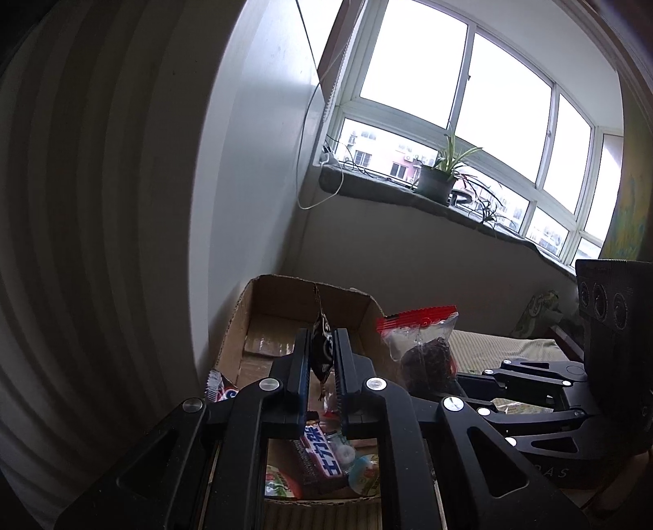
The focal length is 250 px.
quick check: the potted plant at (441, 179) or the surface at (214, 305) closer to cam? It looks like the surface at (214, 305) is nearer.
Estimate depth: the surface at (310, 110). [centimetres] About 41.5 centimetres from the camera.
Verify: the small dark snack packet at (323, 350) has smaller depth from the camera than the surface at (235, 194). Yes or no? yes
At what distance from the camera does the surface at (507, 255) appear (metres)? Maybe 0.769 metres.
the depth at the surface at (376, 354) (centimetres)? It's 29.1 centimetres away.
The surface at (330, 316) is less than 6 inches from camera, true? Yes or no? no
